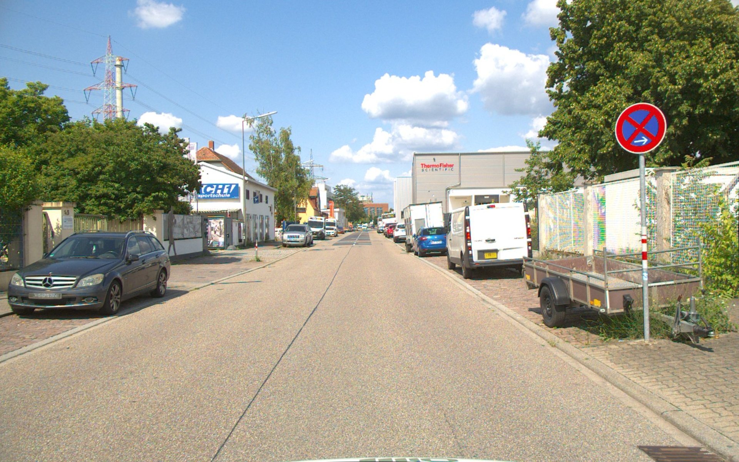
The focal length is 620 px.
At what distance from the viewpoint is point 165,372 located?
6.60 meters

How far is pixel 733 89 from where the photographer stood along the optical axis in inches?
960

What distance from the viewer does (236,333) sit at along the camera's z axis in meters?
8.99

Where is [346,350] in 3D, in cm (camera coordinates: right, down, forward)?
(-36, 145, 765)

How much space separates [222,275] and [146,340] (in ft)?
39.8

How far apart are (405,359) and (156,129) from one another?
22.2 meters

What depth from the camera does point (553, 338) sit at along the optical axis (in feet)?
27.7

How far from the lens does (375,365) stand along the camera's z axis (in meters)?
6.81

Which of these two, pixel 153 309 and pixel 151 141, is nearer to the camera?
pixel 153 309

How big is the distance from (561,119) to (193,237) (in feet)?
61.9

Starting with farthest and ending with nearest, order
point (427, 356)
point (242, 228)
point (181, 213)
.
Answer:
point (242, 228), point (181, 213), point (427, 356)

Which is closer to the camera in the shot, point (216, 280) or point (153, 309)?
point (153, 309)

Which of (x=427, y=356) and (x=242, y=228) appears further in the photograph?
(x=242, y=228)

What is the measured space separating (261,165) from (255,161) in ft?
4.84

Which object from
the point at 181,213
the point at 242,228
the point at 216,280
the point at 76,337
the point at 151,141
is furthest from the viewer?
the point at 242,228

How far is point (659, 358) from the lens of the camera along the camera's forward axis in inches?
272

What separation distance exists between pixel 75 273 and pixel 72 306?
0.58 m

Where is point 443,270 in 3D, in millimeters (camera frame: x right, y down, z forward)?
(2264, 1362, 20644)

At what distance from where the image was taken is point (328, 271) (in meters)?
21.3

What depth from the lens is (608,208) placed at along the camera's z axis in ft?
55.8

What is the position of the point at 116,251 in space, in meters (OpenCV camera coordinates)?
(-5.88, 0.53, 14.11)

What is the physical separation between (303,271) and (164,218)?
7985 mm

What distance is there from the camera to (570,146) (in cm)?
2887
